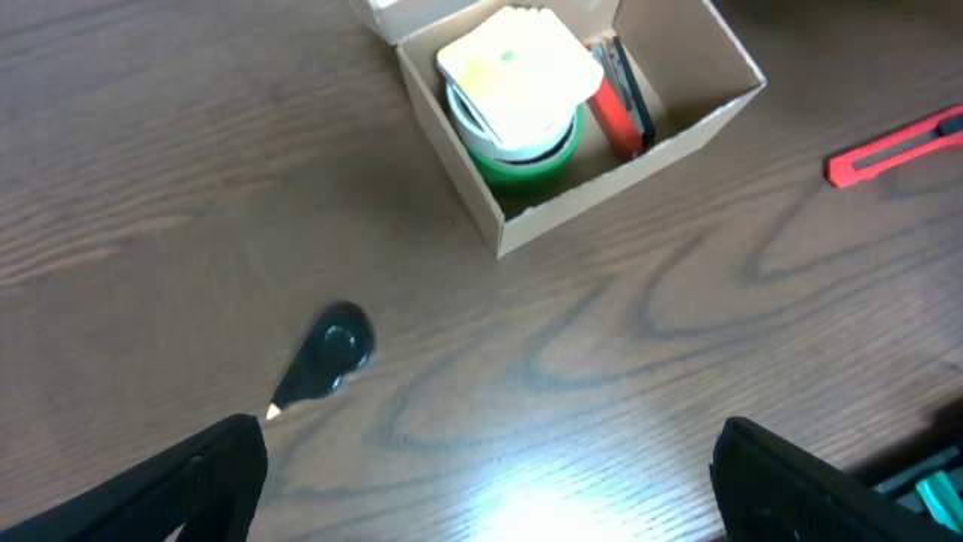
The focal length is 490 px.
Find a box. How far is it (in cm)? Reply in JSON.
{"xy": [700, 77], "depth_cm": 34.7}
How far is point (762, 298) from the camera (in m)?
0.372
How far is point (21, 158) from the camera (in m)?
0.398
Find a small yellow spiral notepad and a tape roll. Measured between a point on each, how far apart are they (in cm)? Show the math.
Small yellow spiral notepad: at (522, 73), depth ≈ 30.5 cm
Tape roll: at (470, 130), depth ≈ 30.8 cm
Difference in the image plane ≈ 4.8 cm
Depth difference = 30.8 - 30.5 = 0.3 cm
Straight-line distance = √(difference in the image plane² + depth difference²) = √(4.8² + 0.3²) = 4.8 cm
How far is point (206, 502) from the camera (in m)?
0.078
